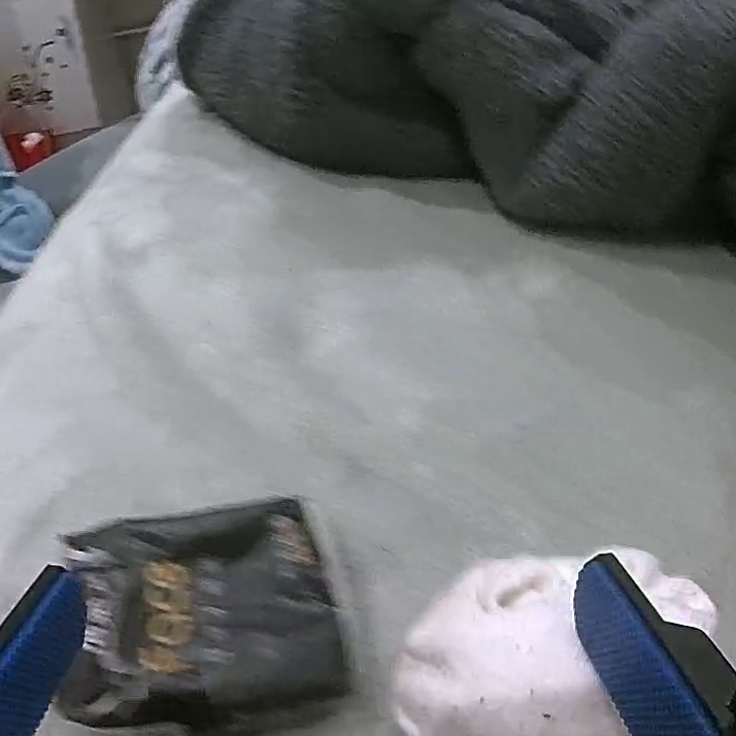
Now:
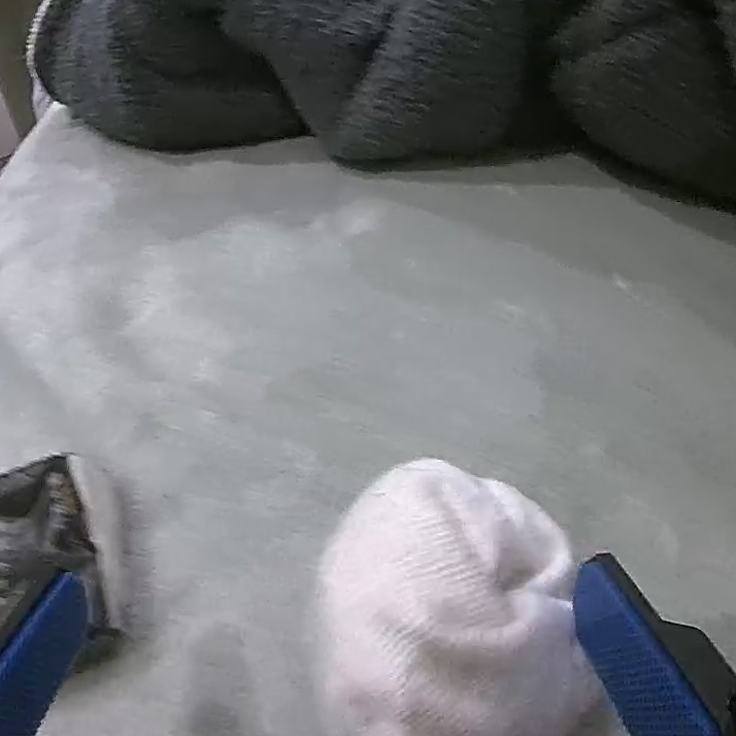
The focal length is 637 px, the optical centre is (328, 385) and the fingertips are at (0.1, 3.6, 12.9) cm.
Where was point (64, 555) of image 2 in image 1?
[295, 607]
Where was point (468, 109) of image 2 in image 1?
[647, 191]
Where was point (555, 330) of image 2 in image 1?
[728, 428]
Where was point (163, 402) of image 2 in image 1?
[365, 445]
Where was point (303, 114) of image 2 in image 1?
[480, 162]
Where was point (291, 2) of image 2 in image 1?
[493, 49]
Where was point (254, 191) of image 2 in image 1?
[425, 230]
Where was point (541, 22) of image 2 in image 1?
[730, 123]
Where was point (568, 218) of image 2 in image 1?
[726, 313]
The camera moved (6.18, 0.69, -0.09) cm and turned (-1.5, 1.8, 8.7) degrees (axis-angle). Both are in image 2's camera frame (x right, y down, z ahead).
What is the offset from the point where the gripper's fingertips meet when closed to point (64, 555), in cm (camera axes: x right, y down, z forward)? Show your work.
In image 1: (295, 607)
Lens distortion: too large to triangulate
Depth ≈ 14.4 cm
Right of the camera ≈ -6.6 cm
Down from the camera ≈ 4.2 cm
Offset = (right, down, depth) − fingertips = (-6.6, 4.2, 14.4) − (0.1, 3.6, 12.9) = (-6.7, 0.6, 1.5) cm
Is that point where the fingertips would close? no
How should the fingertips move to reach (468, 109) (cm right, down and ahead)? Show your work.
In image 1: (647, 191)
Lens distortion: too large to triangulate
Depth ≈ 26.5 cm
Right of the camera ≈ 6.4 cm
Down from the camera ≈ -12.5 cm
Offset = (right, down, depth) − fingertips = (6.4, -12.5, 26.5) − (0.1, 3.6, 12.9) = (6.3, -16.1, 13.6) cm
Is that point where the fingertips would close? no
